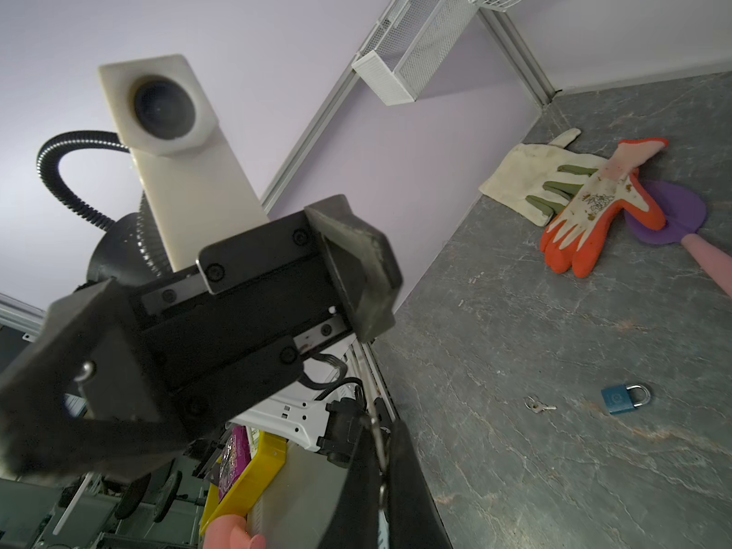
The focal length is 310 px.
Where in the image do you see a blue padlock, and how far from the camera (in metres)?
(623, 400), 0.322 metres

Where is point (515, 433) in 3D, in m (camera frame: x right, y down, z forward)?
(0.200, 0.198, 0.407)

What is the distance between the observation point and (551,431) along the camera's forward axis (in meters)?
0.37

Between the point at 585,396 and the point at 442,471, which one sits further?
the point at 442,471

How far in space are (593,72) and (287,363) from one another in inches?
31.03

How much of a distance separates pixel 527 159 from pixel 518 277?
264 millimetres

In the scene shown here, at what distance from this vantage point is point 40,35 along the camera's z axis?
51.0 cm

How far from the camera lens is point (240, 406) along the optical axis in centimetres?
13.6

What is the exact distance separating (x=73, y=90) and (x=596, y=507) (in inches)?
36.46

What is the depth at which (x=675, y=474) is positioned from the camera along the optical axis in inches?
10.83

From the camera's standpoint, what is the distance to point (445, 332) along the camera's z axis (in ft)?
1.96

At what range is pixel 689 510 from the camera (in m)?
0.26

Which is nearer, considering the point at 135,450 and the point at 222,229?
the point at 135,450

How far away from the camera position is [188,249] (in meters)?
0.15

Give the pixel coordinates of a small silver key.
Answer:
[381, 434]

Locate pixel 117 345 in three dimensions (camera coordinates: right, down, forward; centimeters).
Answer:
(-8.5, 2.3, 11.2)

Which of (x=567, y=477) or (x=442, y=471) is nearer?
(x=567, y=477)

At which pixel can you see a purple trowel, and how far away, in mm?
(694,240), 326 mm

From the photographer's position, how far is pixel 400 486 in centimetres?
6.8

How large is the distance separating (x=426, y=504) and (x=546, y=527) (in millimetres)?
393

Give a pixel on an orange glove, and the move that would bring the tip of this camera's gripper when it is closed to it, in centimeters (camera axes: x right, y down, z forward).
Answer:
[597,213], offset (33.6, -13.2, 33.7)
